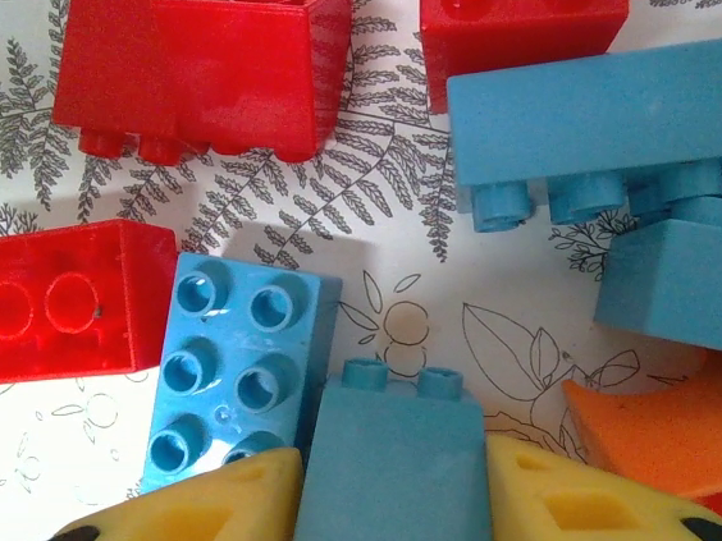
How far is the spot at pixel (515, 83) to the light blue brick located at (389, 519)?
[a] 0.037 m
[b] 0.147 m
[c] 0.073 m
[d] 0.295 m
[c]
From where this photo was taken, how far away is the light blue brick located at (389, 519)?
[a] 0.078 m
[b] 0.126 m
[a]
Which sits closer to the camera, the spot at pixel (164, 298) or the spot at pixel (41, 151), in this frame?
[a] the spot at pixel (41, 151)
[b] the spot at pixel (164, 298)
[b]
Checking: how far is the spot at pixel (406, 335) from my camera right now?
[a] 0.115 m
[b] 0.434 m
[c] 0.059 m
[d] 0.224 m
[a]
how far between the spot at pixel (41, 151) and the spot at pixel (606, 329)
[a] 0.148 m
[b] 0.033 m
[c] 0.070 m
[a]
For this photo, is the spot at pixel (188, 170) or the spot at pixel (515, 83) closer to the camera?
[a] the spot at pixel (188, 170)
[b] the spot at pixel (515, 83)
[b]
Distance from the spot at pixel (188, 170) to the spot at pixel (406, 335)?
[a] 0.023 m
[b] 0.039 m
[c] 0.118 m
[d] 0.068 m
[d]
